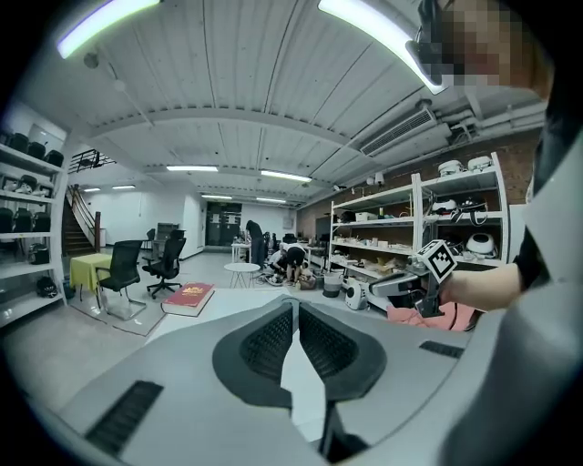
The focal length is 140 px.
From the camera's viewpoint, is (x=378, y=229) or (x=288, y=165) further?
(x=288, y=165)

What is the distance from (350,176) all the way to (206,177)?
4644mm

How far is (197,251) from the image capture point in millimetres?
5306

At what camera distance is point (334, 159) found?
292.7cm

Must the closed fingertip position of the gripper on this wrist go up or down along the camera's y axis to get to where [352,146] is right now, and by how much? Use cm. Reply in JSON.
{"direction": "up", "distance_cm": 166.3}

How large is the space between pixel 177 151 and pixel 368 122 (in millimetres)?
3967

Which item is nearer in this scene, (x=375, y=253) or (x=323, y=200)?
(x=375, y=253)

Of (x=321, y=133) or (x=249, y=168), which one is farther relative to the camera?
(x=249, y=168)

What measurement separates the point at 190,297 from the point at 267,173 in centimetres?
303.5

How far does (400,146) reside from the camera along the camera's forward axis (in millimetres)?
1624

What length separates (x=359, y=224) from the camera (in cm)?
241.5

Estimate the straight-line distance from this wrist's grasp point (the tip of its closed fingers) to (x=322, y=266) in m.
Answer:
4.73

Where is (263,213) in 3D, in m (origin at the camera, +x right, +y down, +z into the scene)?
(-1.280, -0.934, 5.612)

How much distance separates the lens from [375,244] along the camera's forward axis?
212.7 cm

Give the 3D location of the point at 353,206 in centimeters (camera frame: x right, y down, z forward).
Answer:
(133.7, -66.8, 291.5)

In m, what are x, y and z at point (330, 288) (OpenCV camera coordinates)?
(0.688, 1.010, 2.508)

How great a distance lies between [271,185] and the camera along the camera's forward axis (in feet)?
15.68

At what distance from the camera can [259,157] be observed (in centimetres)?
299.3

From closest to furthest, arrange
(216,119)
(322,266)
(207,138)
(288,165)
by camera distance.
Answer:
(216,119) → (207,138) → (288,165) → (322,266)

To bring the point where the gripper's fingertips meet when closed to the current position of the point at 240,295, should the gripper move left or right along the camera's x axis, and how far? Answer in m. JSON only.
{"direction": "left", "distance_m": 0.327}

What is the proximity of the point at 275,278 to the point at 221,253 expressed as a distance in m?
4.06

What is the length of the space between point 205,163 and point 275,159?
6.403 feet

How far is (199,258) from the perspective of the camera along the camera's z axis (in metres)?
4.63

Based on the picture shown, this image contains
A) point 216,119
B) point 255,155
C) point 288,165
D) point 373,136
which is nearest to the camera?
point 216,119

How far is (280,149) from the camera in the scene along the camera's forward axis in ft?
8.77

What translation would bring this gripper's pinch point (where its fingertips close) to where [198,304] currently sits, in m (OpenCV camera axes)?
(-0.422, 0.243, 0.374)

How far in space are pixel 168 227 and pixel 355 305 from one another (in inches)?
233.16
